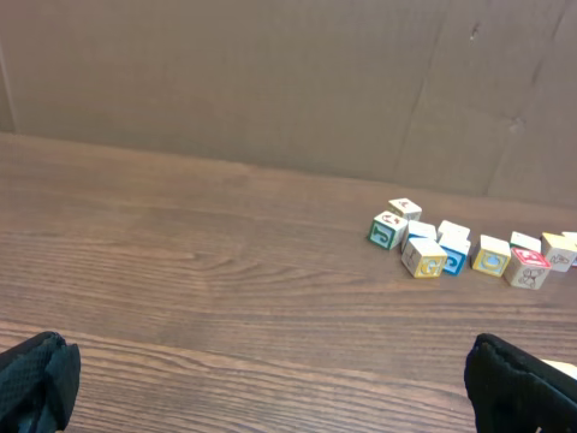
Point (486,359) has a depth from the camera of 8cm.
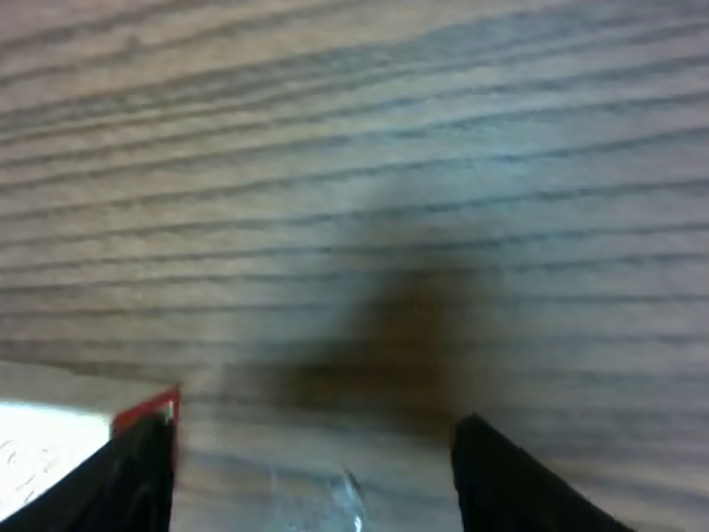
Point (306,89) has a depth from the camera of 12cm.
